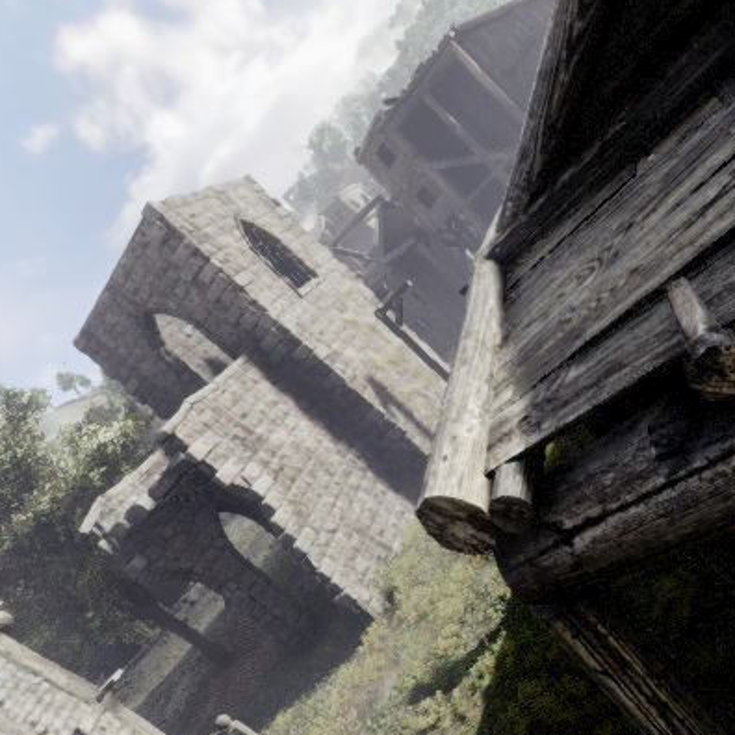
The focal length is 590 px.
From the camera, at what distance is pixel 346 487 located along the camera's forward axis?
656 inches

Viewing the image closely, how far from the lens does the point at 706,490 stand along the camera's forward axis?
2162mm

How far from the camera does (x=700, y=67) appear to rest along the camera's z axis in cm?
341

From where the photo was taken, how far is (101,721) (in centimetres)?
1217

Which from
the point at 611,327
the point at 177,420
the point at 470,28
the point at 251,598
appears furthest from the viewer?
the point at 470,28

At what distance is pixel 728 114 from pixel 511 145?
29.8 meters

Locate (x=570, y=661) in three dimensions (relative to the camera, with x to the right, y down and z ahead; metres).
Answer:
(3.06, 4.43, 8.30)

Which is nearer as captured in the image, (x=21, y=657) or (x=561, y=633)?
(x=561, y=633)

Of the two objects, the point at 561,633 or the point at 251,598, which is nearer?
the point at 561,633

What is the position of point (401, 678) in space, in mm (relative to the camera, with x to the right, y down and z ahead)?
(713, 6405, 11515)

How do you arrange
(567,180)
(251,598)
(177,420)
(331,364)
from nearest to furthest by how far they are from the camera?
(567,180) → (177,420) → (251,598) → (331,364)

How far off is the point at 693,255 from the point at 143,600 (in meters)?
20.5

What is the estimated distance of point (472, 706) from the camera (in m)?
9.30

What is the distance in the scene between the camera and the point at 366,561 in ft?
49.9

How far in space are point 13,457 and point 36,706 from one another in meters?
8.65

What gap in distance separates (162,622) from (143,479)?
22.2ft

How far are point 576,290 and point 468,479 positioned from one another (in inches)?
47.2

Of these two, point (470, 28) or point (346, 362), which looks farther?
point (470, 28)

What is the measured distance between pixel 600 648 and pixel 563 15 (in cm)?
353

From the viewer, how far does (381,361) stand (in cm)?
1993

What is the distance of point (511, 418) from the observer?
3040mm

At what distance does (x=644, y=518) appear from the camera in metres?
2.34

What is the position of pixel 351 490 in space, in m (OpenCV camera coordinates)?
(-0.42, 3.58, 16.72)
